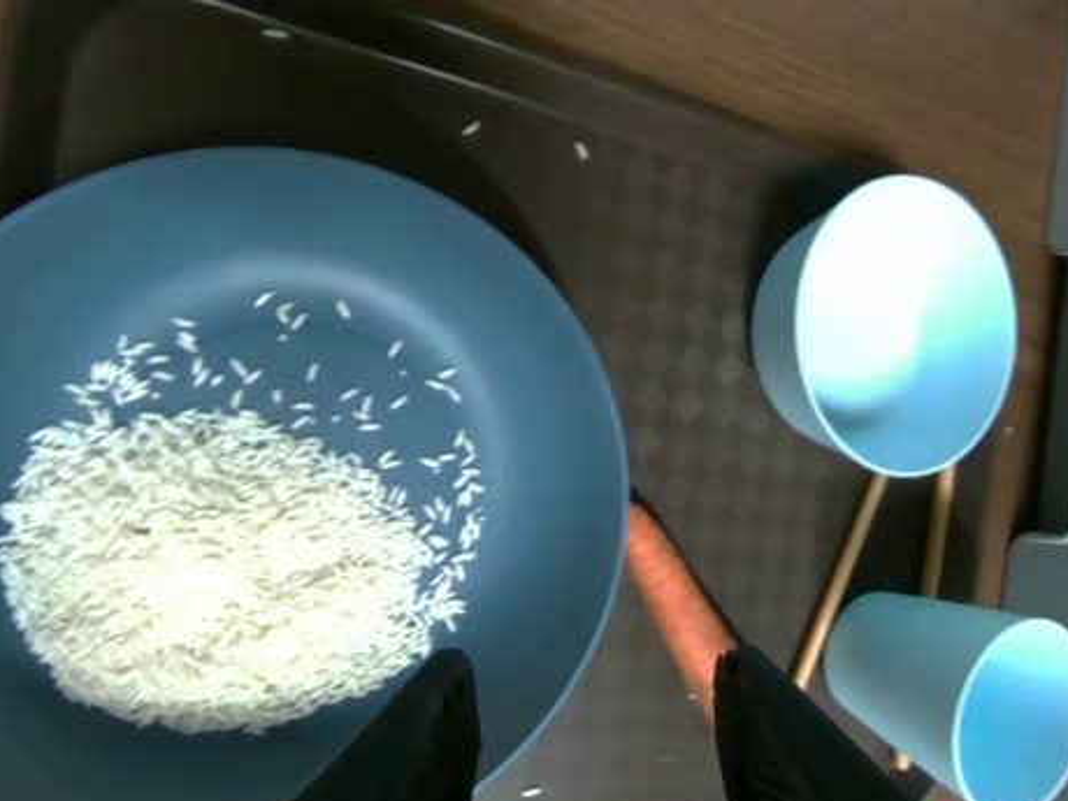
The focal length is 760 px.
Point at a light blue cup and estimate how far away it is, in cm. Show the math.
Position in the image: (960, 676)
Edges: (911, 755), (1015, 616)
Size in pixels = √((1015 - 911)² + (755 - 616)²) = 174 px
True size ≈ 6.6 cm
Distance from the camera = focal length × true size / size in pixels = 760 × 6.6 / 174 = 28.8 cm
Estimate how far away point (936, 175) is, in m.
0.367
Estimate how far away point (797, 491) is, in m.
0.337
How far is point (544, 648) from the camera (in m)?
0.250
